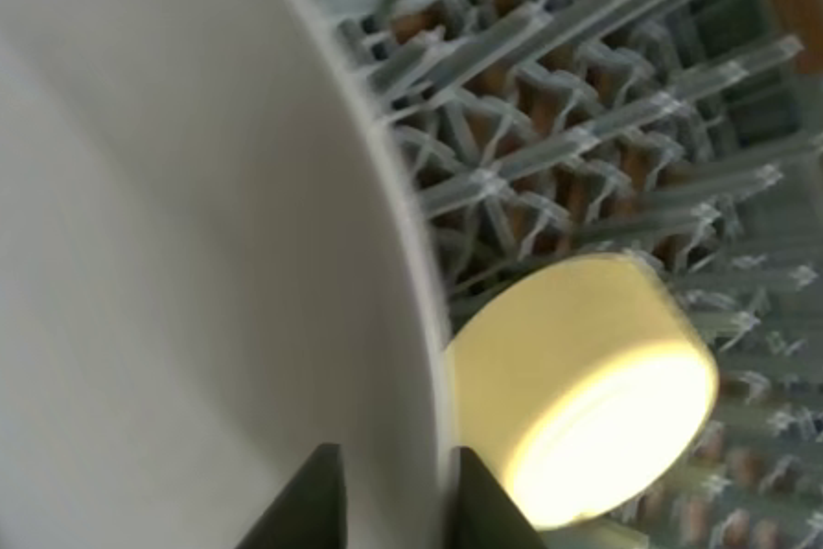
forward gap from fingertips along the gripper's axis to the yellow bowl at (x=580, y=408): 9 centimeters.
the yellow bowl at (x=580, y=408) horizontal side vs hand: Right.
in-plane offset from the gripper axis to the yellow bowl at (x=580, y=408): 7 centimeters right, 6 centimeters down.
